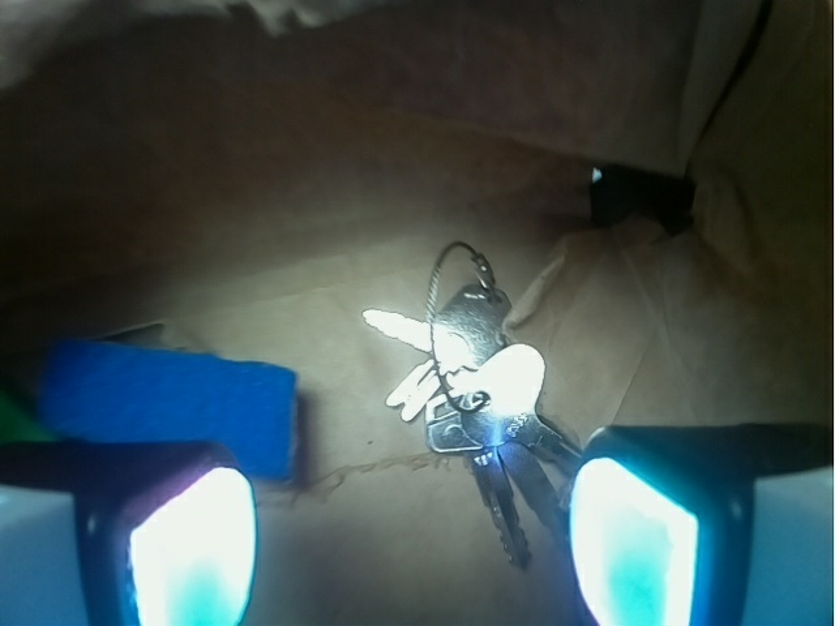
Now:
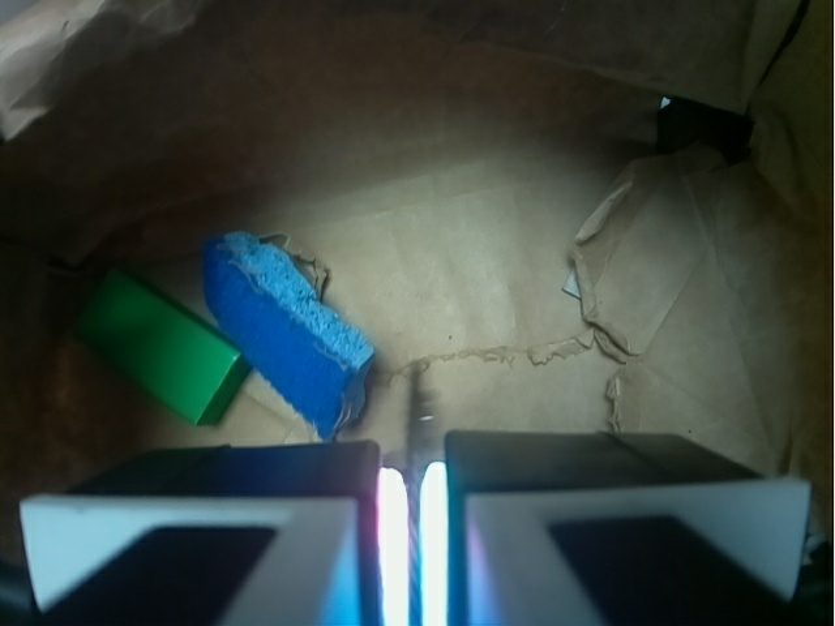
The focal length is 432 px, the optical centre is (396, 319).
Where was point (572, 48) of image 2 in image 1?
[487, 113]
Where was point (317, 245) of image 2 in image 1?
[213, 335]
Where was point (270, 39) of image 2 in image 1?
[145, 101]
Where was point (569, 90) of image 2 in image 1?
[494, 164]
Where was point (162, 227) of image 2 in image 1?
[33, 314]
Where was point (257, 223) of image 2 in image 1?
[146, 310]
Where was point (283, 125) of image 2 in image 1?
[173, 199]
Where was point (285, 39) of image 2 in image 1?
[163, 102]
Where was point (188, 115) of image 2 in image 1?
[52, 185]
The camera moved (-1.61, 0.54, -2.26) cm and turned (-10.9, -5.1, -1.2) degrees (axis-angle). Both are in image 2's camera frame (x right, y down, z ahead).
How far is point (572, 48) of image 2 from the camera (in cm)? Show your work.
Match in image 1: (487, 113)
Lens distortion: too large to triangulate
Depth ≈ 11.5 cm
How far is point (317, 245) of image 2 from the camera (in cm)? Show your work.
Match in image 1: (213, 335)
Lens distortion: small
Without the rotation = (213, 335) rotated by (10.9, 5.1, 1.2) degrees = (256, 250)
Shift in x = 256 − 317 = -61 px
Pixels from centre = 256 − 396 = -140 px
Depth = (focal length × move right − pixels from centre × move ahead) / shift = (432 × (-1.61) − (-140) × (-2.26)) / (-61) = (-695.52 − 316.4) / (-61) = -1011.92 / (-61) = 16.6 cm
